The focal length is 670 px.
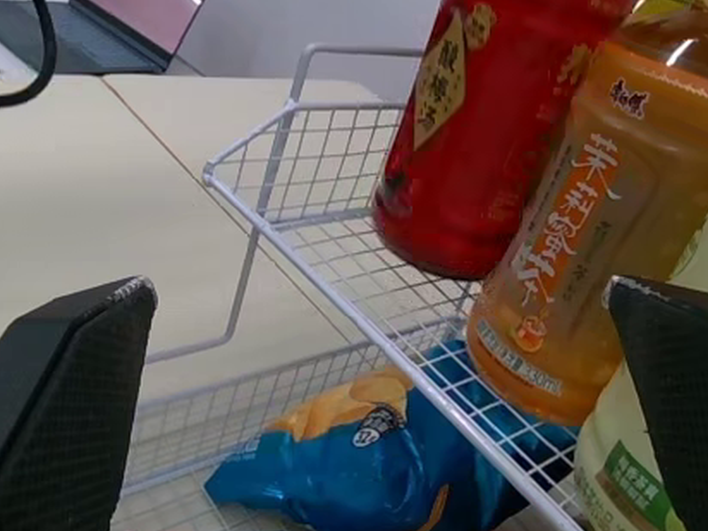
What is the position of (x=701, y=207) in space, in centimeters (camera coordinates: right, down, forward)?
(9.1, -1.5, 17.8)

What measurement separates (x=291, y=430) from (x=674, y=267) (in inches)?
7.25

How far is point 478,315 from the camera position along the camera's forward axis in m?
0.247

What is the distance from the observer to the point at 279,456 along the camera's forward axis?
11.84 inches

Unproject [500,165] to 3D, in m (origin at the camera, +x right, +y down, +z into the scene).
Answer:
(0.050, -0.034, 0.228)

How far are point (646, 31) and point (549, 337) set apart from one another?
9.4cm

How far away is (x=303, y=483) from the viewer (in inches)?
11.37

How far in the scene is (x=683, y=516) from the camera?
0.282 ft

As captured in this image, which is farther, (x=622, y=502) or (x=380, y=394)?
(x=380, y=394)

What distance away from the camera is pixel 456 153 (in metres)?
0.231

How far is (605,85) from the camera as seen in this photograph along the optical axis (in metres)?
0.183

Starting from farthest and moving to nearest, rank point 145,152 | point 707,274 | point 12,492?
point 145,152 → point 707,274 → point 12,492

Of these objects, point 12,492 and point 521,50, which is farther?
point 521,50

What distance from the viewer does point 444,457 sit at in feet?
0.861

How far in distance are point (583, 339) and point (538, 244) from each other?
0.104 feet

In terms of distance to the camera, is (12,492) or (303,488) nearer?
(12,492)

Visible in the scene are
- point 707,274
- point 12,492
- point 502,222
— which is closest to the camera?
point 12,492

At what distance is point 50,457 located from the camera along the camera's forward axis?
0.214ft

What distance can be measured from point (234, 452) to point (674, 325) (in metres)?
0.303

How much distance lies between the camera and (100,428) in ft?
0.257

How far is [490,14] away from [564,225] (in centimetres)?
7.0

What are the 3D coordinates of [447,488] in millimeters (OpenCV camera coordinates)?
(36, 86, 265)
